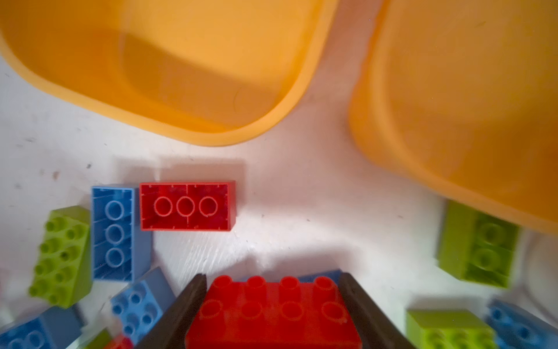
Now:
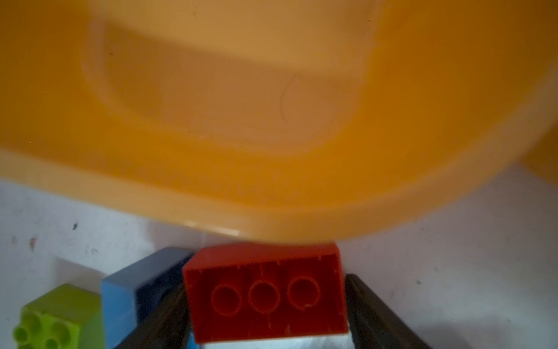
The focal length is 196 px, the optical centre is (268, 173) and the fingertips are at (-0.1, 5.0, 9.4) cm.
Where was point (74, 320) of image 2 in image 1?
[84, 221]
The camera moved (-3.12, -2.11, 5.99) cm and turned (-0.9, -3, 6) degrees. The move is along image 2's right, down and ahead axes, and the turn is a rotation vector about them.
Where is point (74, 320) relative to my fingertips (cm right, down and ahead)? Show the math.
In image 1: (84, 221)
Lens distortion: small
Corrected for the turn = (84, 221) rotated by (0.9, 3, -6) degrees = (109, 233)
Shift in y = 233 - 320 = -87 px
Pixels from centre = 233 - 173 = 60 px
Depth = (focal length * move down - pixels from centre * move ahead) / shift = (196 * (-2.11) - 60 * 5.99) / (-87) = (-413.56 - 359.4) / (-87) = -772.96 / (-87) = 8.9 cm
Right of the camera: about -8.8 cm
Down from the camera: about 6.3 cm
From the fingertips = (right, down, depth) - fingertips = (-8.8, 6.3, 8.9) - (-0.1, 5.0, 9.4) = (-8.7, 1.3, -0.5) cm
Between the fingers? no
